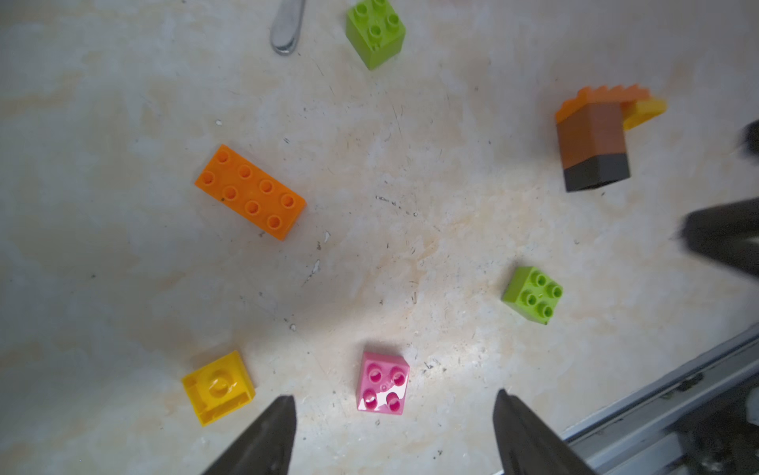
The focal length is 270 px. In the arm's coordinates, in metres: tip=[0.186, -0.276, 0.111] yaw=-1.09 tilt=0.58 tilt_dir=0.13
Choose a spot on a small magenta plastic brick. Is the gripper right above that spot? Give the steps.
Small magenta plastic brick: at (383, 380)
Going straight down, the gripper lands at: (359, 336)
Gap right in the picture ≈ 0.014 m
Gap up in the picture ≈ -0.023 m
Picture right, in the arm's axes = (cos(yaw), sin(yaw)) = (cos(-1.09), sin(-1.09)) = (0.462, -0.887)
Picture up, in the arm's axes = (-sin(yaw), cos(yaw)) = (0.887, 0.462)
Move = gap right × picture right + gap up × picture up = 0.014 × (0.462, -0.887) + (-0.023) × (0.887, 0.462) = (-0.014, -0.023) m
Goal = tip + move = (0.186, -0.276) + (-0.014, -0.023) = (0.172, -0.299) m
Distance to move = √((-0.014)² + (-0.023)²) = 0.027 m
Lined up (within 0.02 m)? 0.027 ≥ 0.02, so no
